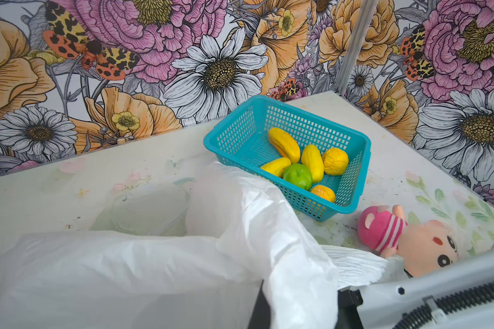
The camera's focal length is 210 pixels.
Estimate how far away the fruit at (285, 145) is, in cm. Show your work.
Real size: about 12.4 cm
Opposite edges: (269, 129), (299, 159)
Size in pixels = sqrt((299 - 269)^2 + (159 - 129)^2) = 42 px
Depth = focal length * real size / size in pixels = 210 * 12.4 / 42 = 62.0 cm
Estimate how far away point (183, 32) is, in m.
0.516
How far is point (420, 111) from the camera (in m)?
0.737
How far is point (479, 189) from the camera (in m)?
0.666
